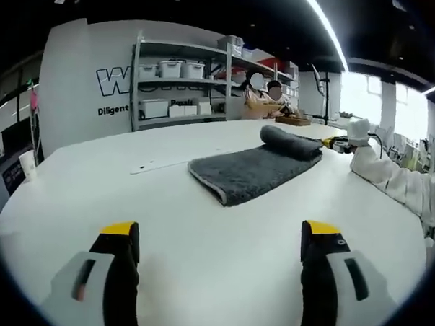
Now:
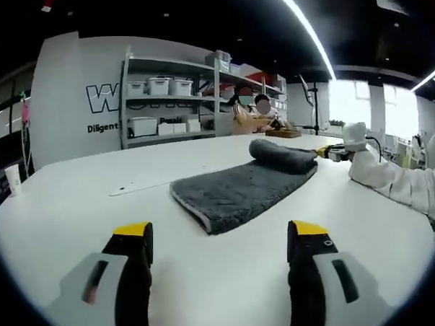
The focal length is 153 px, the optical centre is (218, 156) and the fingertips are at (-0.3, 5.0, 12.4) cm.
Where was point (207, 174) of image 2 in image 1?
[222, 155]
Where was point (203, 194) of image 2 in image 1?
[219, 172]
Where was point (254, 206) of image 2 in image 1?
[262, 185]
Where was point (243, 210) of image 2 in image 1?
[253, 187]
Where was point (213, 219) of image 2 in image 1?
[227, 193]
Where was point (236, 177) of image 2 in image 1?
[248, 159]
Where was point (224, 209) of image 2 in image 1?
[237, 185]
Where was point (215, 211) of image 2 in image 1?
[229, 186]
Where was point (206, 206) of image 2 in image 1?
[222, 182]
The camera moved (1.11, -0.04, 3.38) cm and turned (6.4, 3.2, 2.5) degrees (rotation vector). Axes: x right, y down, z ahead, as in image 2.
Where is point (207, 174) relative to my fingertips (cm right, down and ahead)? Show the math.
Same point in image 1: (222, 155)
Lens distortion: small
With the camera's turn undone = (222, 155) rotated by (-6.4, -3.2, -2.5) degrees = (214, 172)
Shift in x = 214 - 207 = 7 px, too small to triangulate
Estimated depth ≈ 34.1 cm
Right of the camera ≈ -2.5 cm
Down from the camera ≈ 4.2 cm
Offset = (right, down, depth) - fingertips = (-2.5, 4.2, 34.1) - (-0.3, 5.0, 12.4) = (-2.2, -0.8, 21.7) cm
If I closed now, would that point be between the fingertips? no
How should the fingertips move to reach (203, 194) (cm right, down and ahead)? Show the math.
Same point in image 1: (219, 172)
Lens distortion: small
With the camera's turn undone = (219, 172) rotated by (-6.4, -3.2, -2.5) degrees = (211, 190)
Shift in x = 211 - 203 = 8 px, too small to triangulate
Estimated depth ≈ 24.6 cm
Right of the camera ≈ -2.5 cm
Down from the camera ≈ 6.3 cm
Offset = (right, down, depth) - fingertips = (-2.5, 6.3, 24.6) - (-0.3, 5.0, 12.4) = (-2.2, 1.3, 12.2) cm
If I closed now, would that point be between the fingertips? no
